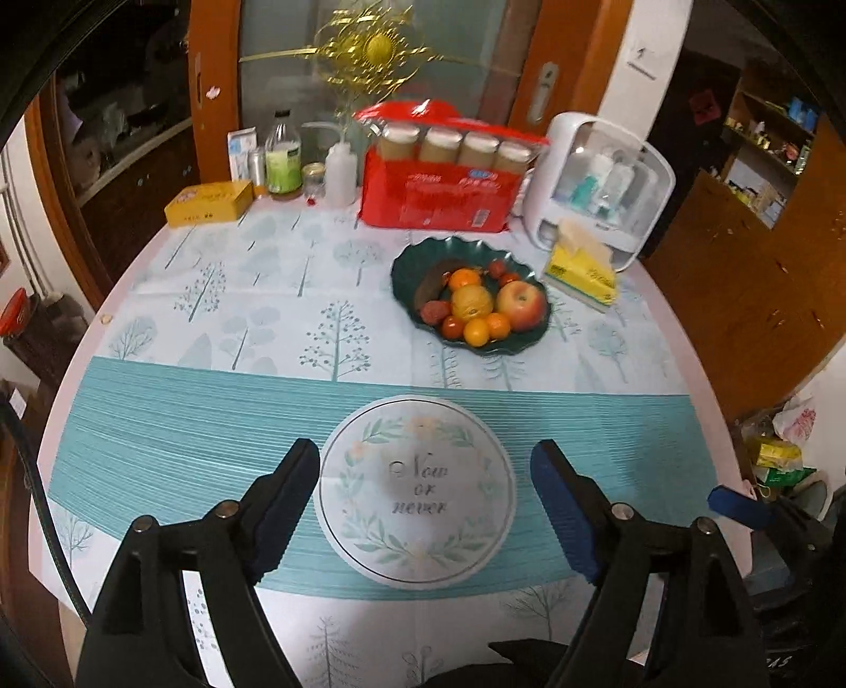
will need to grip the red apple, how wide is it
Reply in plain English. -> 68 mm wide.
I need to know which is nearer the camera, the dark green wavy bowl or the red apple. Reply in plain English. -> The red apple is closer to the camera.
